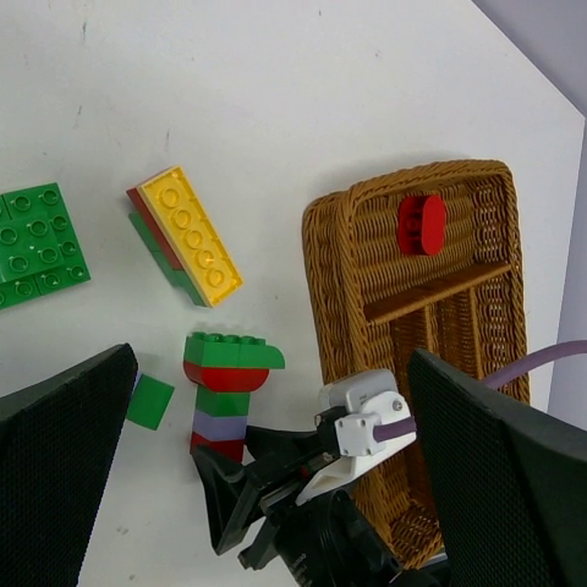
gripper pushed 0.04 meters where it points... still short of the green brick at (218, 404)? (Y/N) Y
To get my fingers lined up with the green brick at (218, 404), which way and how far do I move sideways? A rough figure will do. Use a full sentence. The horizontal offset in the image from the tool tip to the green brick at (218, 404) is 0.05 meters to the left.
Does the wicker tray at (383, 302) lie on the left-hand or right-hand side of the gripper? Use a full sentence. To center on the wicker tray, the arm must translate right.
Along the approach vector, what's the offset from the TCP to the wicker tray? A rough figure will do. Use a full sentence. Only counting the approach direction, the wicker tray is forward of the fingertip plane by 0.22 meters.
